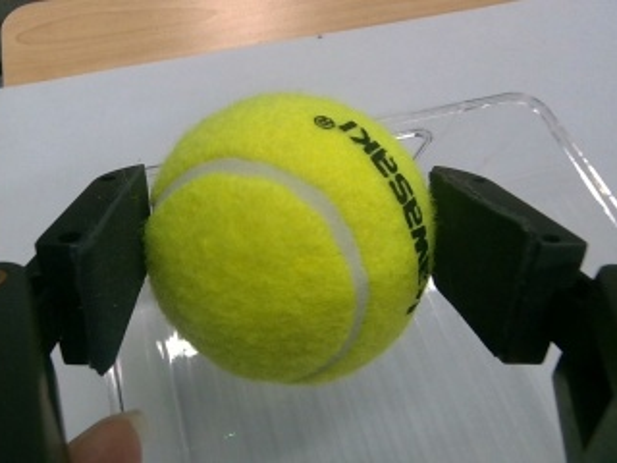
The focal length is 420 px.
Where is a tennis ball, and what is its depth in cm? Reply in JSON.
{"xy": [290, 230], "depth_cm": 8.2}
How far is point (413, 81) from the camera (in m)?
0.239
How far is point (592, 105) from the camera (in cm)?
24.0
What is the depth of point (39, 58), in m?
0.277
